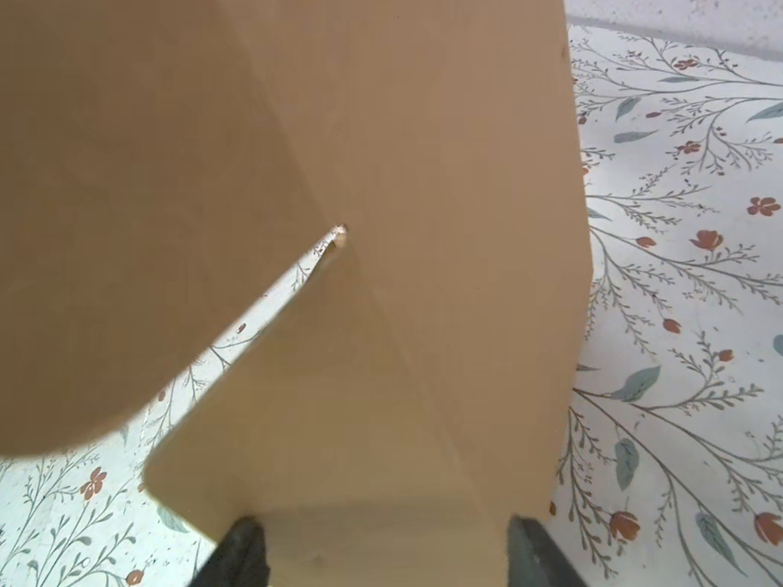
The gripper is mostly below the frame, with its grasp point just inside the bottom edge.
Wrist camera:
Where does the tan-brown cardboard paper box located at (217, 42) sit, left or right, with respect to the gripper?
left
